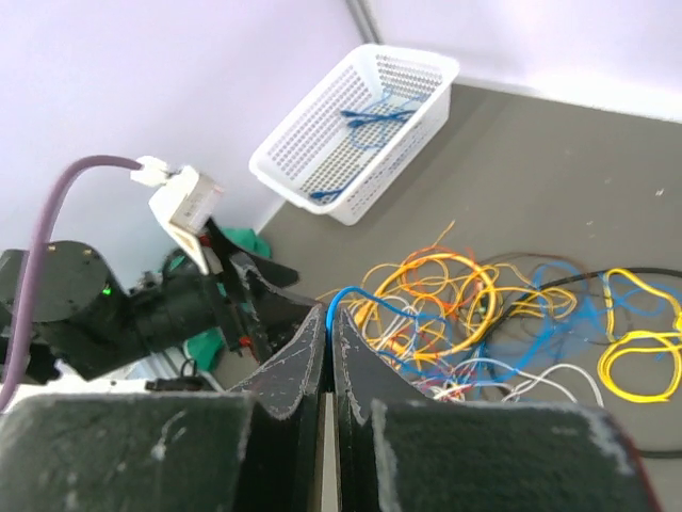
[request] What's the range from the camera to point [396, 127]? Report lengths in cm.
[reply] 80.8 cm
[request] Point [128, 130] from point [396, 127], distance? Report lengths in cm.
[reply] 47.7 cm
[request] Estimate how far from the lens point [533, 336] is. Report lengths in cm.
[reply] 51.0 cm
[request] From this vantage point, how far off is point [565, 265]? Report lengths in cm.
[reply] 53.7 cm
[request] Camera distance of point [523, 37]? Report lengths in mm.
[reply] 667 mm
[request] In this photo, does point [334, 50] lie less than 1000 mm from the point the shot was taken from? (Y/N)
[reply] Y
